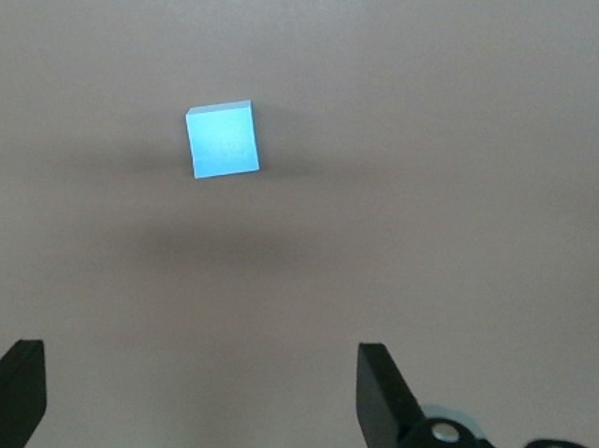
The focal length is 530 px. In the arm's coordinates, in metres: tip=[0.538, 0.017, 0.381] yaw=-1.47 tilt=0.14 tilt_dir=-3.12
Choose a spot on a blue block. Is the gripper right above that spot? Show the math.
Blue block: at (223, 140)
Spot straight below the gripper: (228, 140)
Gap right in the image ~ -0.005 m
Gap up in the image ~ 0.001 m
Image right, in the arm's axes = (cos(yaw), sin(yaw)) = (cos(-1.47), sin(-1.47)) = (0.101, -0.995)
Image up, in the arm's axes = (-sin(yaw), cos(yaw)) = (0.995, 0.101)
Move = gap right * image right + gap up * image up = -0.005 * (0.101, -0.995) + 0.001 * (0.995, 0.101) = (0.000, 0.005) m
Target = tip + move = (0.538, 0.017) + (0.000, 0.005) = (0.538, 0.022) m
Distance to move = sqrt(0.000**2 + 0.005**2) = 0.005 m
Lined up (within 0.02 m)? 0.005 < 0.02, so yes
